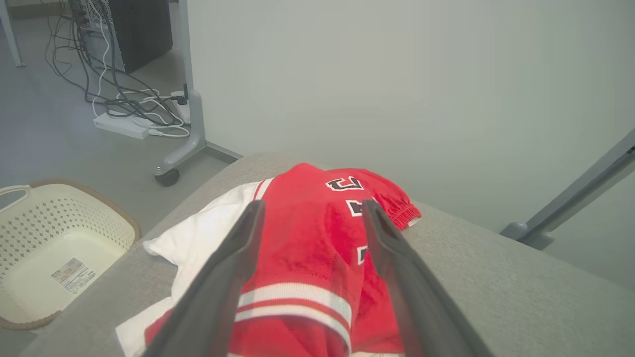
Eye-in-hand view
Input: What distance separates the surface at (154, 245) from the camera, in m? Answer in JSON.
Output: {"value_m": 0.220}
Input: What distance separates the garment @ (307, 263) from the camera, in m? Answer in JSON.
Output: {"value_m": 0.128}
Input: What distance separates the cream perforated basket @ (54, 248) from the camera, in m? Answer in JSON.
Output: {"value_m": 0.518}
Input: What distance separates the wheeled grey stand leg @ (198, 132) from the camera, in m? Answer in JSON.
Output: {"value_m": 0.772}
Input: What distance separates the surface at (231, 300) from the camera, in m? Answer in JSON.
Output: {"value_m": 0.070}
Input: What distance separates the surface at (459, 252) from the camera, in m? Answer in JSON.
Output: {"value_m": 0.291}
